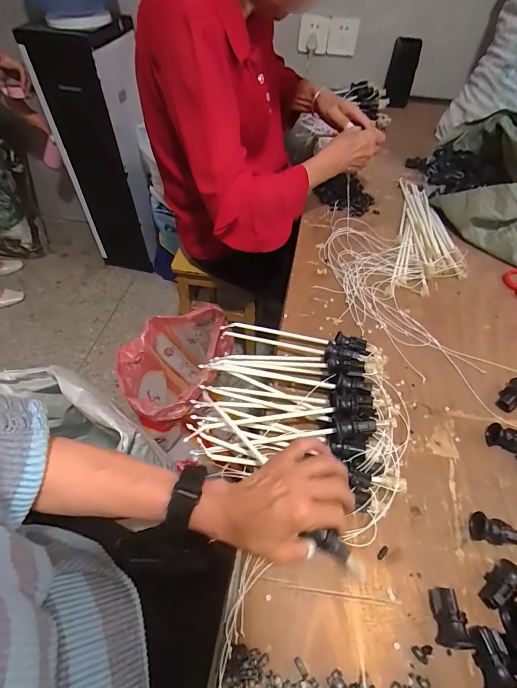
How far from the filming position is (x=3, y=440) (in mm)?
272

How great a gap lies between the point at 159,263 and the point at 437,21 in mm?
1236

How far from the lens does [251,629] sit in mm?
325

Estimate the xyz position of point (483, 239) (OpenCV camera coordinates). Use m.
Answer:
(0.438, -0.203, 0.696)

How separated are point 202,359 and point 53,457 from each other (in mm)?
633

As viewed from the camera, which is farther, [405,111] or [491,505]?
[405,111]

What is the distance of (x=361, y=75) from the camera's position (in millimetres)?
1154

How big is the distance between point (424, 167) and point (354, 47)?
529mm

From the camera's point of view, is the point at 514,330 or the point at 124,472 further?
the point at 514,330

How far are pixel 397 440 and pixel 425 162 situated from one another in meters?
0.747

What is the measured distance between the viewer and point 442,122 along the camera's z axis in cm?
101.5

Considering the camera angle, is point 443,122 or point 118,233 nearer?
point 443,122

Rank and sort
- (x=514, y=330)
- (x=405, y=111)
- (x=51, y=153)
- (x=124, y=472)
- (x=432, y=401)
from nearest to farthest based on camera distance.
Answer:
(x=124, y=472) → (x=432, y=401) → (x=514, y=330) → (x=405, y=111) → (x=51, y=153)

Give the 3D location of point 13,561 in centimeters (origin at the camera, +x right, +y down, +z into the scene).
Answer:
(-16.6, 14.8, 23.8)

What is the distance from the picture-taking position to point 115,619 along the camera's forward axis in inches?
12.56

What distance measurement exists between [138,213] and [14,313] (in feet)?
2.091

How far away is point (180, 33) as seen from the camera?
0.514 metres

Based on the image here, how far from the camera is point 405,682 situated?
0.309 meters

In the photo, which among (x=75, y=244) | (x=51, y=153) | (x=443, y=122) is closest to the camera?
(x=443, y=122)

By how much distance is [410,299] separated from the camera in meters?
0.613

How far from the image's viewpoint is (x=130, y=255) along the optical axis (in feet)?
5.056

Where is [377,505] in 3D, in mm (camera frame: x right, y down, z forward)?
(134, 182, 392)

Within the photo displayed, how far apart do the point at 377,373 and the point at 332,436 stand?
0.108 metres
